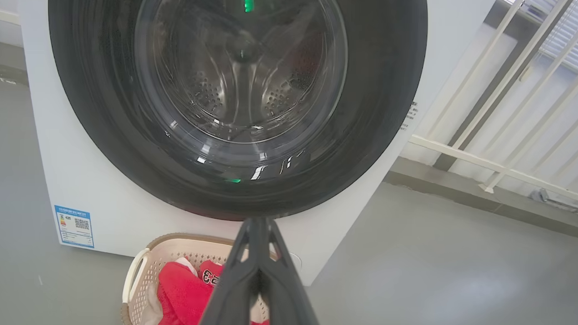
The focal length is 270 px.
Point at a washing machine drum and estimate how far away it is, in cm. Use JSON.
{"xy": [239, 86], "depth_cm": 44.8}
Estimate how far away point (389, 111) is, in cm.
39.0
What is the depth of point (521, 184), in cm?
175.3
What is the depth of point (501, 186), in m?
1.754
